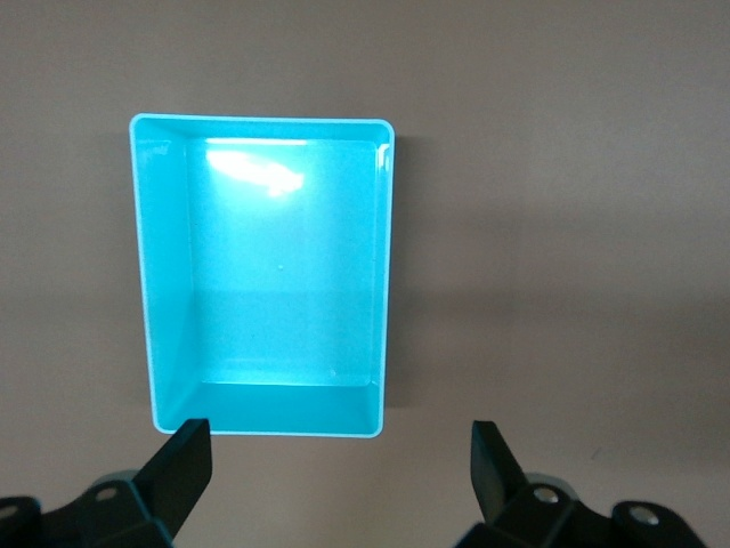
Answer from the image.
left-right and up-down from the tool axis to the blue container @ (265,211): Left 0.111 meters / up 0.109 meters.
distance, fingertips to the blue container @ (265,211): 0.395 meters.
